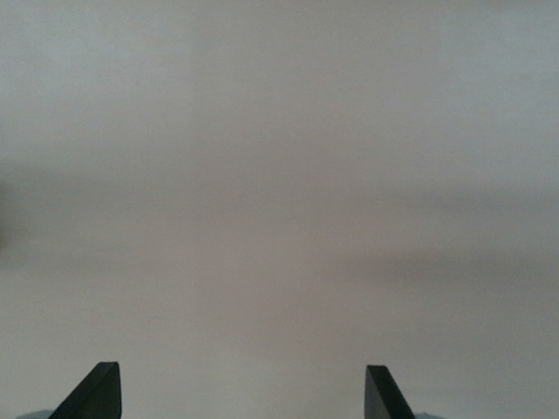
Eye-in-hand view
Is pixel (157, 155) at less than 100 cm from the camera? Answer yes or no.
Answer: yes
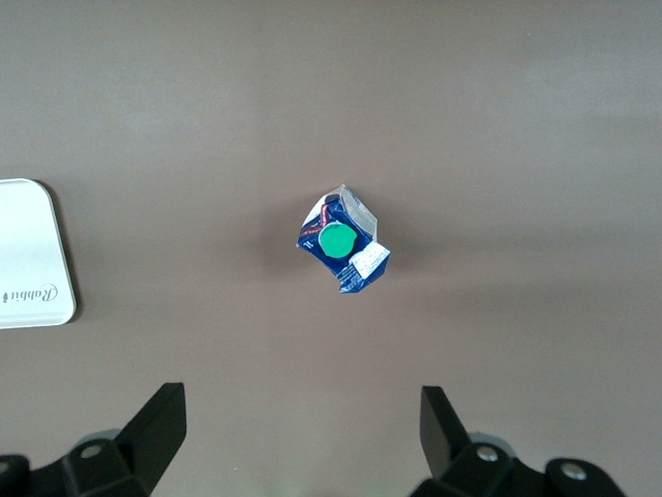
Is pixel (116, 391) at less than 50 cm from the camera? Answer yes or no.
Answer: no
